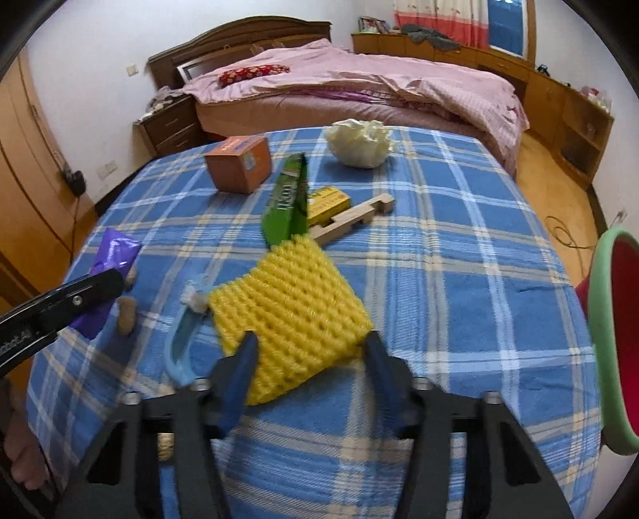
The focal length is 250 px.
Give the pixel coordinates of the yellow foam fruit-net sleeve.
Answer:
(291, 307)

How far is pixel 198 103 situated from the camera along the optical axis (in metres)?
1.252

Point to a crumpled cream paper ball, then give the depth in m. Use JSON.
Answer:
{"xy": [359, 141], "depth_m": 0.199}

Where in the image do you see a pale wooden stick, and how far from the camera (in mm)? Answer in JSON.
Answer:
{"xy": [351, 217], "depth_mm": 169}

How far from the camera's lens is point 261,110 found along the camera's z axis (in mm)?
971

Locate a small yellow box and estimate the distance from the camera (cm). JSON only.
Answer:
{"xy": [327, 201], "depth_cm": 17.1}

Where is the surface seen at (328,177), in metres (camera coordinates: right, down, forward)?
(0.014, -0.091, 0.221)

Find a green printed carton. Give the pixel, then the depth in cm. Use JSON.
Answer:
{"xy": [287, 199], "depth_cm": 15.4}

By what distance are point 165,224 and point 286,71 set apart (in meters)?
1.531

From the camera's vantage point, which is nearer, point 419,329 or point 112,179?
point 419,329

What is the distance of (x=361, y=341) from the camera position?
0.376ft

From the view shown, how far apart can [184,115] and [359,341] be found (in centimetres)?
187.1

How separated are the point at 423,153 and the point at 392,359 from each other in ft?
0.788

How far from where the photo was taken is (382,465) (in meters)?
0.085

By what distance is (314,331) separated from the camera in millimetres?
115

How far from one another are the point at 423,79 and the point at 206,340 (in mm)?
843

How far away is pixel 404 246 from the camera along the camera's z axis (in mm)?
160

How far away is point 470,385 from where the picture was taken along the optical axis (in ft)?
0.327

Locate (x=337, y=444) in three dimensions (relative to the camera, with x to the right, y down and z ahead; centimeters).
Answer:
(1.1, 8.0, 9.6)

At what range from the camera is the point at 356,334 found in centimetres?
11.3

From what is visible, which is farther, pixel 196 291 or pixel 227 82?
pixel 227 82

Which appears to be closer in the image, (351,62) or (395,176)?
(395,176)
